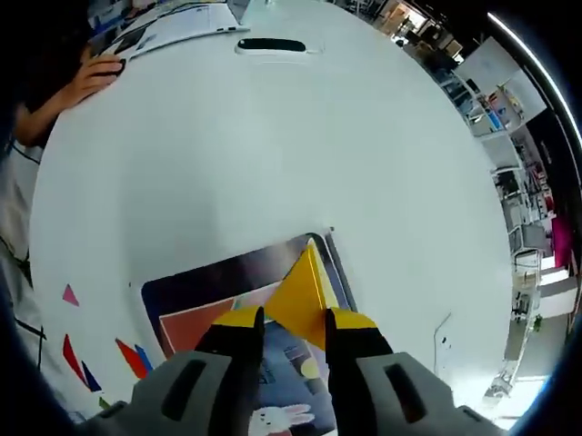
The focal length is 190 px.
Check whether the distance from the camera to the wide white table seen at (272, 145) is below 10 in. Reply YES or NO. YES
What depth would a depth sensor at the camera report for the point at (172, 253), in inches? 5.2 in
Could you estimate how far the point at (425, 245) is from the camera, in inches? 7.8 in
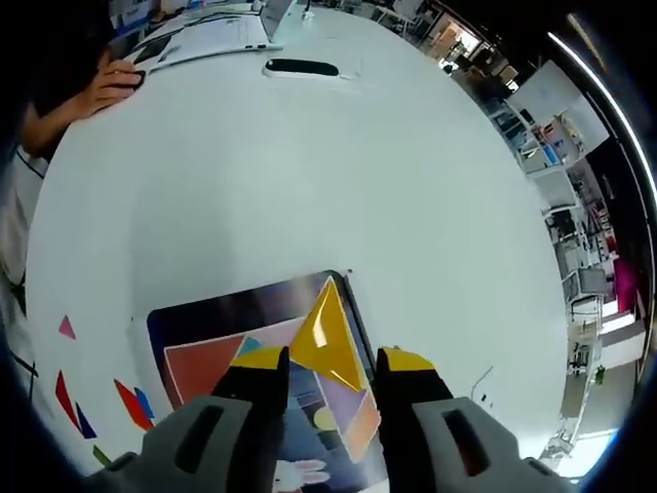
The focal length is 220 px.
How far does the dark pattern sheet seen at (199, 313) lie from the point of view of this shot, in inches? 4.7 in
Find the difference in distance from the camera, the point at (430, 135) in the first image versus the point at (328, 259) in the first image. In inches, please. 5.1 in
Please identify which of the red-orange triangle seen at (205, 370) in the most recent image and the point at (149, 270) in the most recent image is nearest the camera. the red-orange triangle seen at (205, 370) in the most recent image
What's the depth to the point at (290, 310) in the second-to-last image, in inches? 4.6 in
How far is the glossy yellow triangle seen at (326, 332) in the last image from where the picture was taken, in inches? 5.5 in
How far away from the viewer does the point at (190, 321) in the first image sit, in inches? 4.2 in
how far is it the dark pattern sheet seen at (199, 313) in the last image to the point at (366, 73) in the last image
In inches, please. 17.8 in
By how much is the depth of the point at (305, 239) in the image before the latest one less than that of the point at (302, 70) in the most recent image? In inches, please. 4.0 in
